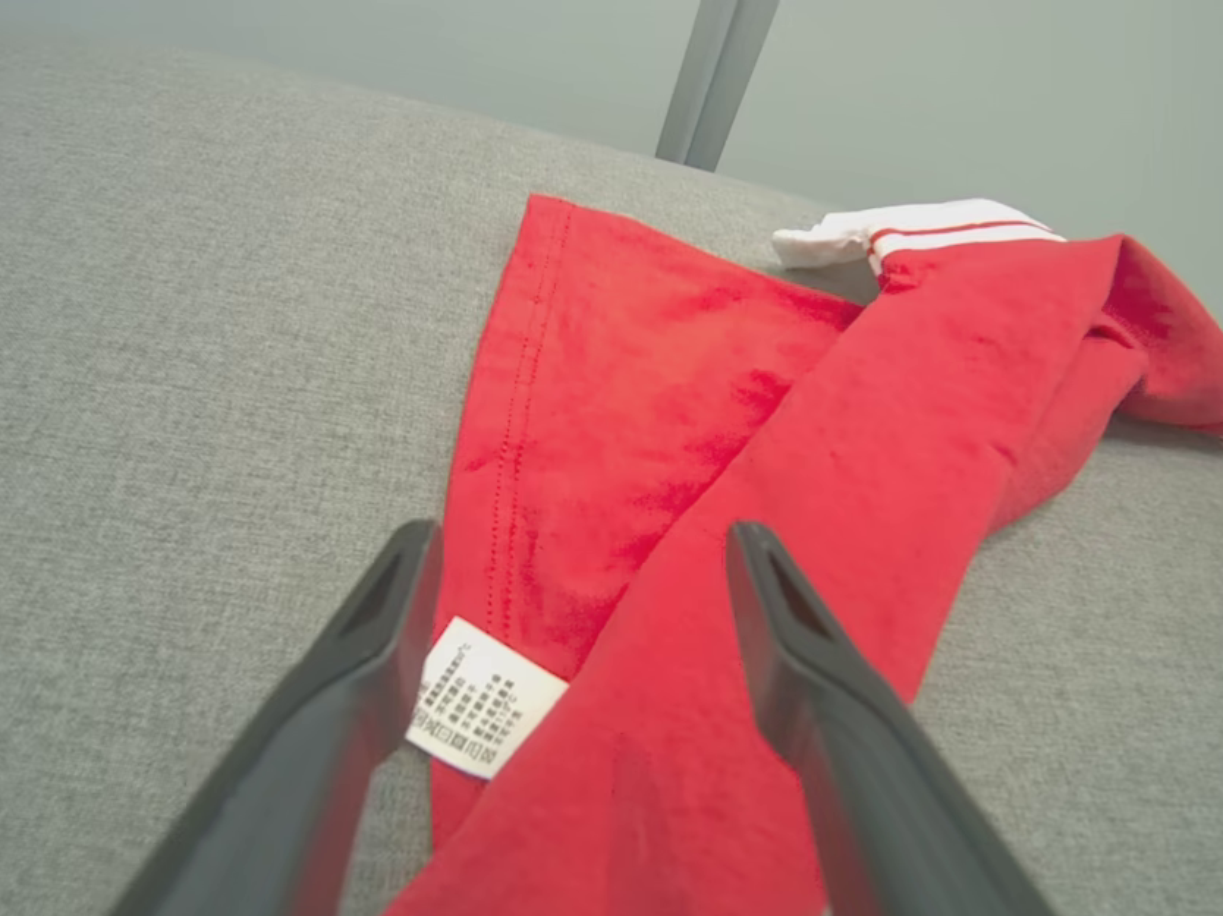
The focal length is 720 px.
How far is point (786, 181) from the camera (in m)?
0.73
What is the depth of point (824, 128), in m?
0.70
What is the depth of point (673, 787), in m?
0.14
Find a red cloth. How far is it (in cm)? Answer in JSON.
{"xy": [701, 397], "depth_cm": 22.0}
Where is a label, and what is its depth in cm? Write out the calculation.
Position in the image: (486, 691)
Edge pixels: (441, 760), (510, 649)
Size in the image = sqrt((510 - 441)^2 + (760 - 649)^2) = 131 px
Physical size ≈ 2.6 cm
Distance = focal length * physical size / size in the image = 720 * 2.6 / 131 = 14.3 cm
